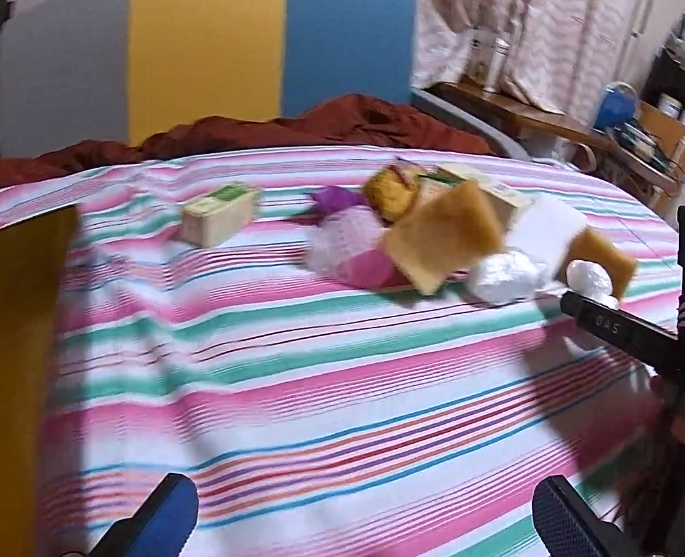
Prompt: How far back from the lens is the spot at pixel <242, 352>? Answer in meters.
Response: 0.228 m

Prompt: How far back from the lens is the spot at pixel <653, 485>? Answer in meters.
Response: 0.177 m

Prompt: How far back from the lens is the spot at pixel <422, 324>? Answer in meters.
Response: 0.268 m

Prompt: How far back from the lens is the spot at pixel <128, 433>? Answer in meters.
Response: 0.174 m

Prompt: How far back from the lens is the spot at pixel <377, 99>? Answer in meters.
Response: 0.734 m

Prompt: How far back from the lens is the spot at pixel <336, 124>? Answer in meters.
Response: 0.653 m

